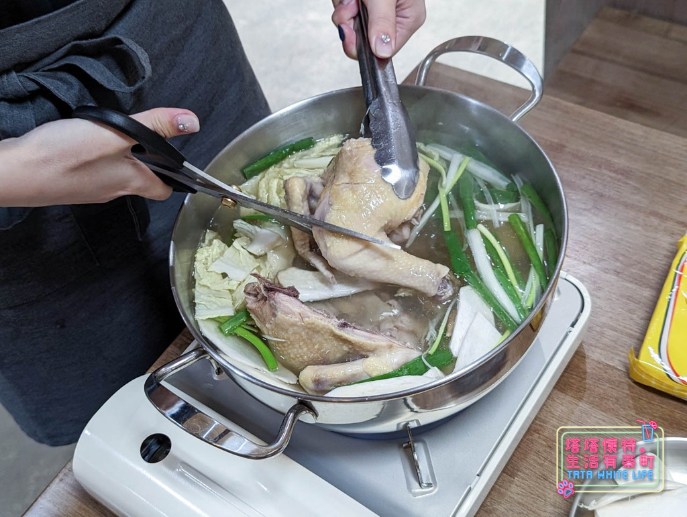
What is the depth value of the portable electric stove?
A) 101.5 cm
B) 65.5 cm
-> B)
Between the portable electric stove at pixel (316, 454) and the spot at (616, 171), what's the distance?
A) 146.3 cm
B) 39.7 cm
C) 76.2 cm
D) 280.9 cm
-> B)
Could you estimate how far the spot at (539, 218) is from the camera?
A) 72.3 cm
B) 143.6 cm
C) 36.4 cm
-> A)
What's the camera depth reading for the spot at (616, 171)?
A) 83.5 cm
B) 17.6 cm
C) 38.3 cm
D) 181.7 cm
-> A)
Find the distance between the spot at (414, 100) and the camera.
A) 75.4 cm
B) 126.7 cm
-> A)
